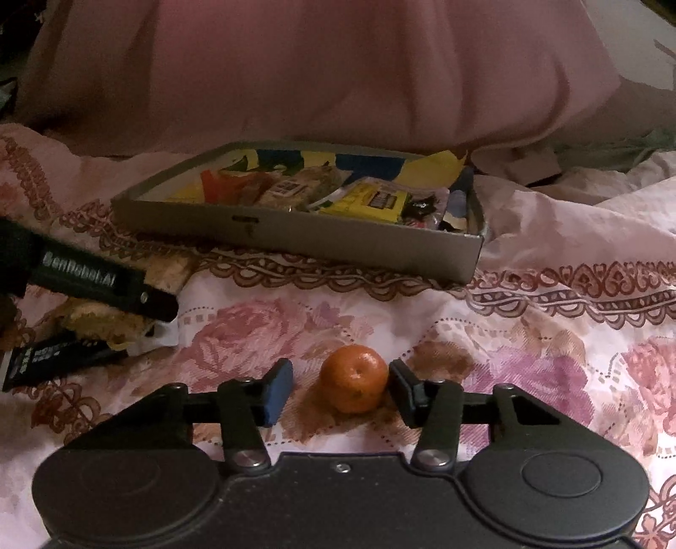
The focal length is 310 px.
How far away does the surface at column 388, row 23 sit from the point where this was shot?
13.3in

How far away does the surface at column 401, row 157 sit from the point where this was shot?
15.9in

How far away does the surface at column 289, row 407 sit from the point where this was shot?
6.0in

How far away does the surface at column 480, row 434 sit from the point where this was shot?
4.6in

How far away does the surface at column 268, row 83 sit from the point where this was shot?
20.0in

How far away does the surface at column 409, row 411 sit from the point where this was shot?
3.9in

